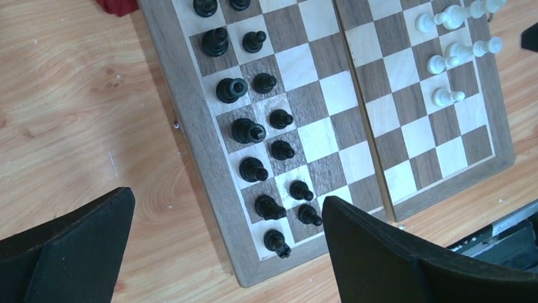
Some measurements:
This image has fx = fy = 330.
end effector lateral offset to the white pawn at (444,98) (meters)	right 0.185
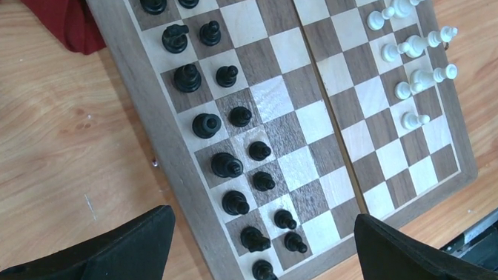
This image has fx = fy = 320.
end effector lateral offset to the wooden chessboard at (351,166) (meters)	right 0.077
